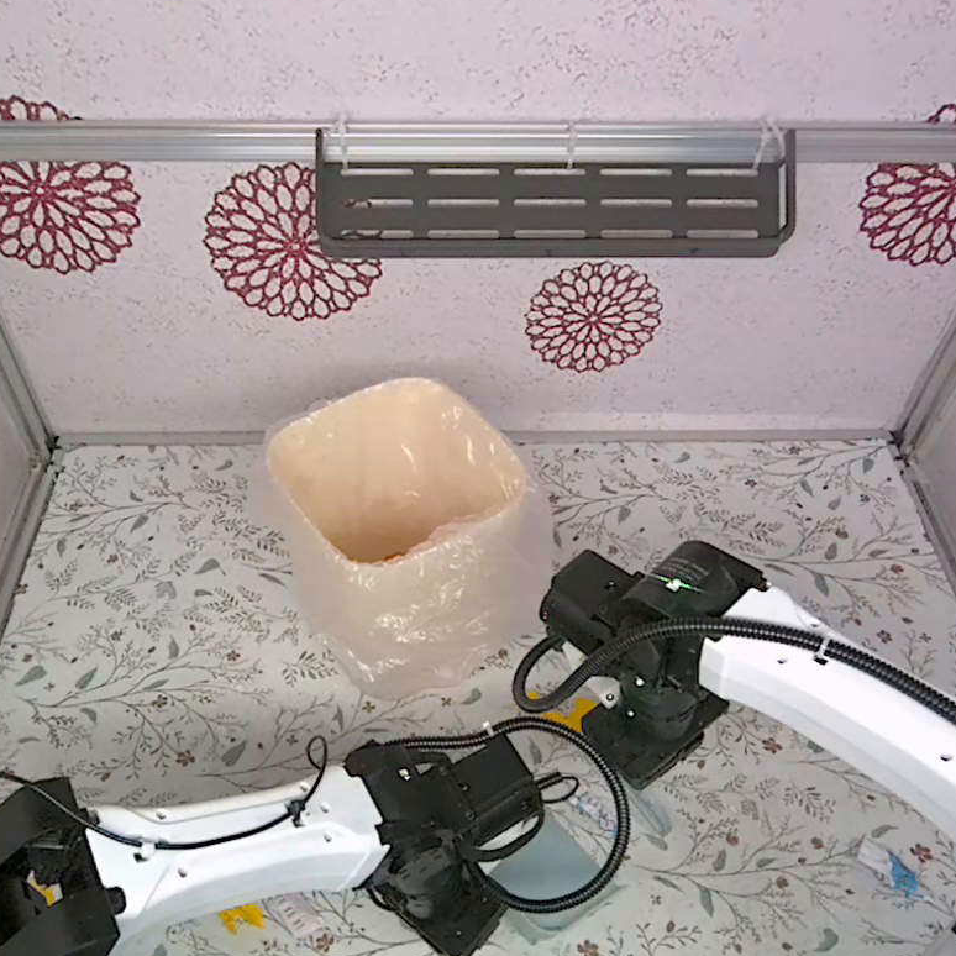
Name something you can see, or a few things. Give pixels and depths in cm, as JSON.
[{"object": "blue white scrap", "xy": [882, 860], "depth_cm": 86.9}]
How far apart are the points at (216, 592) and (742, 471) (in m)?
0.69
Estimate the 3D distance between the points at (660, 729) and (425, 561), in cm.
23.7
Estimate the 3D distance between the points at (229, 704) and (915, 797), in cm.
69.8
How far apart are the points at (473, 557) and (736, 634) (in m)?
0.29
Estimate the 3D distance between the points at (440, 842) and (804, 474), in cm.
82.5
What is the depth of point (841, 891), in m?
0.87
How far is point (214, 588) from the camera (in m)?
1.08
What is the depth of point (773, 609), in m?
0.55
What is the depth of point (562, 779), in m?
0.76
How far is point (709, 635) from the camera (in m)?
0.54
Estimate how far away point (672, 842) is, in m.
0.89
